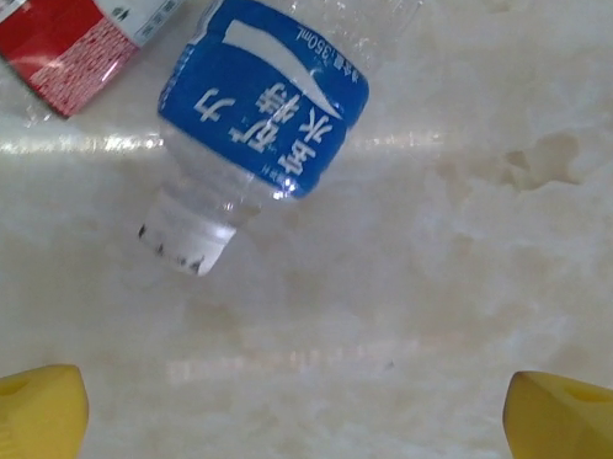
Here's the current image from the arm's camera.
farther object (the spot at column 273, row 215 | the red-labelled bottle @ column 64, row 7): the spot at column 273, row 215
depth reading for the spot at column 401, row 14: 21 centimetres
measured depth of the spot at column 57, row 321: 21 centimetres
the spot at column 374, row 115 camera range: 22 centimetres
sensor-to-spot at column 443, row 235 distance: 24 centimetres
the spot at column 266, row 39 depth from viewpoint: 14 centimetres
